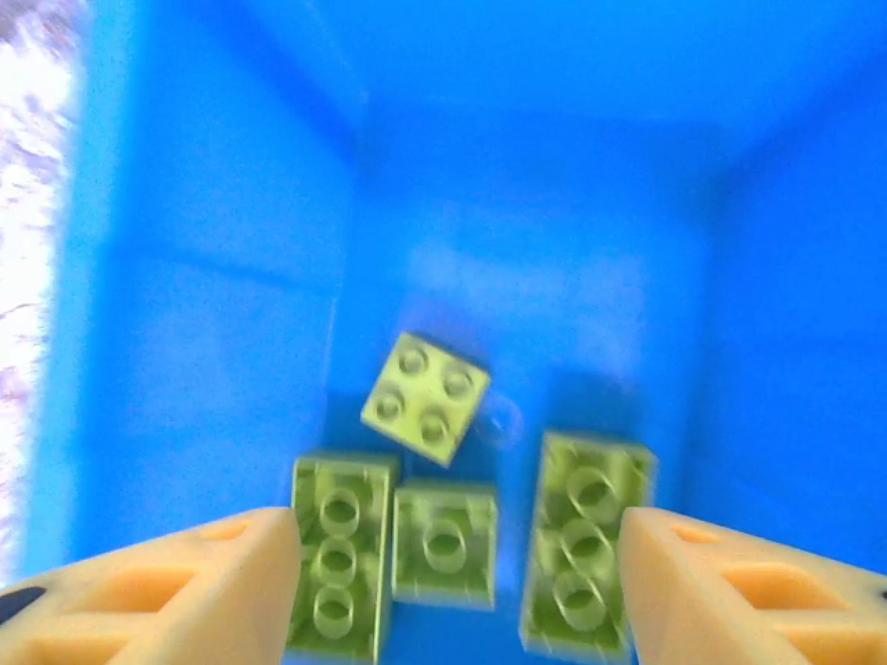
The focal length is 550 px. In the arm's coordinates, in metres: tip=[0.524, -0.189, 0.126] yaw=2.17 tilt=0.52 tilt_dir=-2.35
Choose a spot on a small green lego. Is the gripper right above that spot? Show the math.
Small green lego: at (423, 402)
Going straight down, the gripper lands at: (488, 452)
Error right in the image: about -0.019 m
Error up in the image: about 0.019 m
Image right, in the arm's axes = (cos(yaw), sin(yaw)) = (cos(2.17), sin(2.17)) = (-0.564, 0.826)
Image up, in the arm's axes = (-sin(yaw), cos(yaw)) = (-0.826, -0.564)
Move = error right * image right + error up * image up = -0.019 * (-0.564, 0.826) + 0.019 * (-0.826, -0.564) = (-0.005, -0.026) m
New position = tip + move = (0.524, -0.189) + (-0.005, -0.026) = (0.519, -0.215) m
Distance to move = sqrt((-0.005)^2 + (-0.026)^2) = 0.026 m
Lined up (within 0.02 m)? 0.026 >= 0.02, so no
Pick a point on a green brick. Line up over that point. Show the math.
Green brick: at (445, 520)
Going straight down, the gripper lands at: (488, 452)
Error right in the image: about -0.012 m
Error up in the image: about -0.017 m
Image right, in the arm's axes = (cos(yaw), sin(yaw)) = (cos(2.17), sin(2.17)) = (-0.564, 0.826)
Image up, in the arm's axes = (-sin(yaw), cos(yaw)) = (-0.826, -0.564)
Move = error right * image right + error up * image up = -0.012 * (-0.564, 0.826) + (-0.017) * (-0.826, -0.564) = (0.021, 0.000) m
New position = tip + move = (0.524, -0.189) + (0.021, 0.000) = (0.545, -0.189) m
Distance to move = sqrt(0.021^2 + 0.000^2) = 0.021 m
Lined up to begin with (within 0.02 m)? 0.021 >= 0.02, so no
